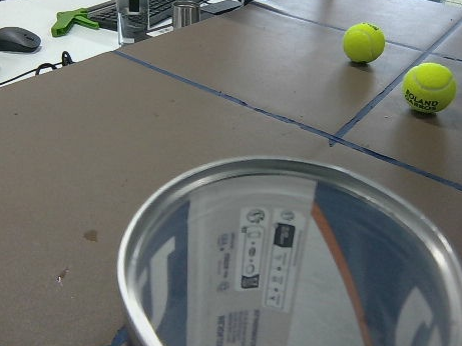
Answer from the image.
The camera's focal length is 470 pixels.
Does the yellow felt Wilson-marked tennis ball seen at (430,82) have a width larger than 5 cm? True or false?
True.
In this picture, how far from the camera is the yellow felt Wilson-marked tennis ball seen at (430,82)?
60.3 cm.
